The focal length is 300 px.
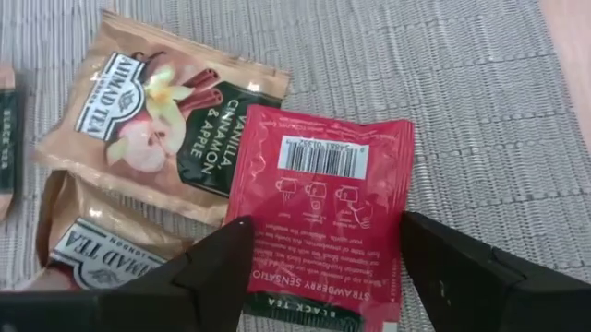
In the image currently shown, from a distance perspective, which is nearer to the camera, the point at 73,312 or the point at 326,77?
the point at 73,312

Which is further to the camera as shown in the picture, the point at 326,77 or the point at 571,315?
the point at 326,77

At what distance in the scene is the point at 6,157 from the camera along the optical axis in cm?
9.6

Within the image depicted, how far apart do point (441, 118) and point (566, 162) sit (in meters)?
0.042

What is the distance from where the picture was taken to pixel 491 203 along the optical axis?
3.76 inches

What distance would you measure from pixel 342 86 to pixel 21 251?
4.67 inches

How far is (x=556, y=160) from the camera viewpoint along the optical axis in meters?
0.097

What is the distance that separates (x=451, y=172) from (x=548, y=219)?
3.3cm

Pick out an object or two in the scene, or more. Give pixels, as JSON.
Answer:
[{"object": "red tea sachet", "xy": [318, 217]}, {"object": "tan vanilla sachet", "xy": [162, 116]}]

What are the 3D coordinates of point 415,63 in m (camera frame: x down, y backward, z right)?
(-0.036, -0.102, 0.040)

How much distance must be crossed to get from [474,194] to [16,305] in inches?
4.28

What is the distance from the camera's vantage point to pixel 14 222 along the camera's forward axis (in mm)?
97

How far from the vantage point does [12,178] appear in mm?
97

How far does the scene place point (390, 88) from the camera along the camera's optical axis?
0.101 m

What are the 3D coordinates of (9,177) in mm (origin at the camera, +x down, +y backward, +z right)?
(3, -96, -94)

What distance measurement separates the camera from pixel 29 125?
10.1cm

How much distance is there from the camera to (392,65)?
0.103 m
